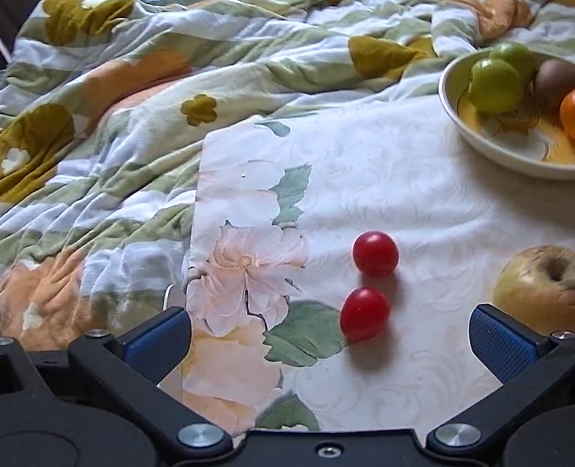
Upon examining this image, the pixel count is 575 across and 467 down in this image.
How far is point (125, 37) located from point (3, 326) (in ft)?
2.08

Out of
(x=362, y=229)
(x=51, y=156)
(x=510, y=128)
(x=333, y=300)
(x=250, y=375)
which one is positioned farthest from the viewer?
(x=51, y=156)

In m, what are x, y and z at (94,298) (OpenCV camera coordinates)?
(-0.268, 0.091, 0.560)

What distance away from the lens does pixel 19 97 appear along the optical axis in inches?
32.86

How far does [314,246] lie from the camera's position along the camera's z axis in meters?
0.32

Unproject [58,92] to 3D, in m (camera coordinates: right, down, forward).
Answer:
(-0.487, -0.286, 0.792)

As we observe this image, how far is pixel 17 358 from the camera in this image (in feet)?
0.27

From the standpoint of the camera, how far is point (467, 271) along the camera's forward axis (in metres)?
0.28

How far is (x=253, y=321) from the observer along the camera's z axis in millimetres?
287

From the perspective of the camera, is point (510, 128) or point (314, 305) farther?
point (510, 128)

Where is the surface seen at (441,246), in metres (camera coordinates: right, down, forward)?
(0.108, 0.010, 0.295)

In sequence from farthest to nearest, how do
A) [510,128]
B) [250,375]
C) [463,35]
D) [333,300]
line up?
1. [463,35]
2. [510,128]
3. [333,300]
4. [250,375]

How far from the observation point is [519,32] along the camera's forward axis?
799 mm

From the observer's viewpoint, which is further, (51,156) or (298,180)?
(51,156)

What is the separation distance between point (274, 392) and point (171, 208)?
0.42 meters

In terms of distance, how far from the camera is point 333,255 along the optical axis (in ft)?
1.01

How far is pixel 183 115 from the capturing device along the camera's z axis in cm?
72.0

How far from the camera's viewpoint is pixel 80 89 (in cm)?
79.1

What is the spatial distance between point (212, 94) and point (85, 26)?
0.44 m

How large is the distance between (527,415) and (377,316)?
7.61 inches

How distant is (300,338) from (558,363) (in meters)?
0.21

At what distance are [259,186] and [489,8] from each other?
824 millimetres

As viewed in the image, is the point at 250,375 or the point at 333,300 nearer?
the point at 250,375
